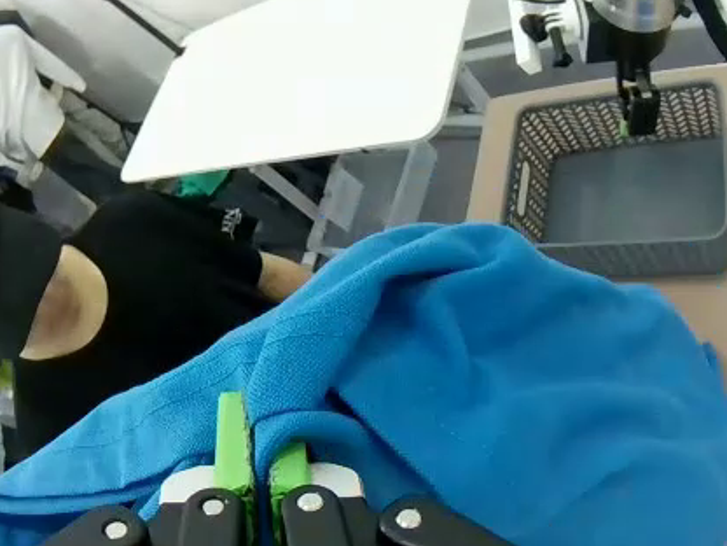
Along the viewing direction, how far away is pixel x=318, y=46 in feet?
Approximately 5 feet
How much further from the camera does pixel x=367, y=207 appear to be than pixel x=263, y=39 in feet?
Approximately 2 feet
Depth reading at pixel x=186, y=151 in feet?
Approximately 5 feet
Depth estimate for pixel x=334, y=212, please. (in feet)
Approximately 8 feet
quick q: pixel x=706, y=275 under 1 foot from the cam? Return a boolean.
False
